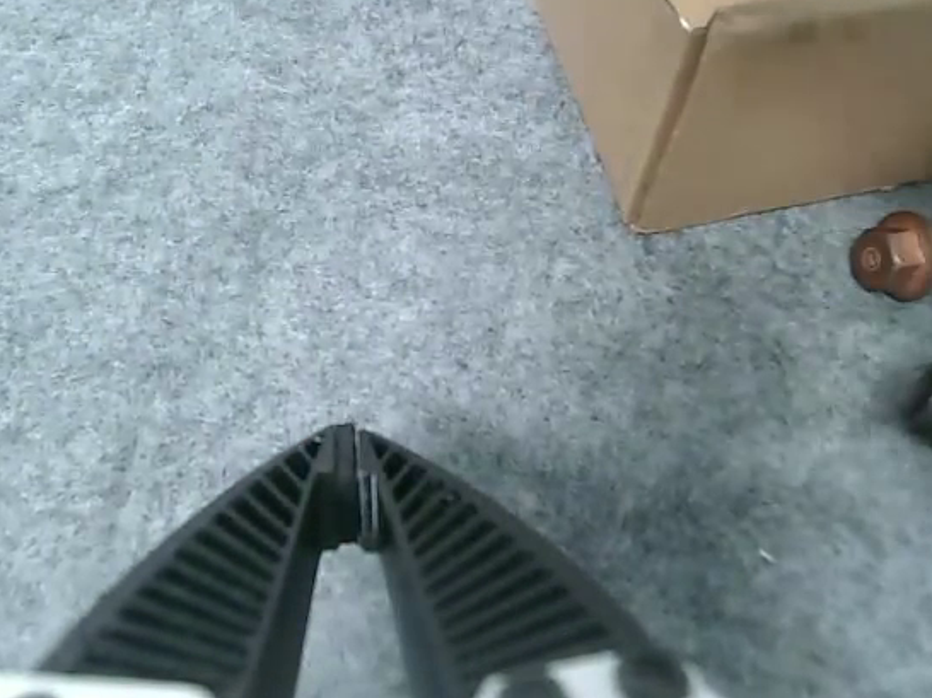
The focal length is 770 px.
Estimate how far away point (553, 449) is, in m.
0.172
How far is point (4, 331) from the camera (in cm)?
19.1
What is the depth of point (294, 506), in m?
0.110
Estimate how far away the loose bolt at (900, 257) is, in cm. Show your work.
Real size ≈ 2.1 cm
Opposite edges: (900, 210), (900, 301)
Size in the image = 301 − 210 = 91 px
Distance = focal length × real size / size in the image = 770 × 2.1 / 91 = 17.8 cm
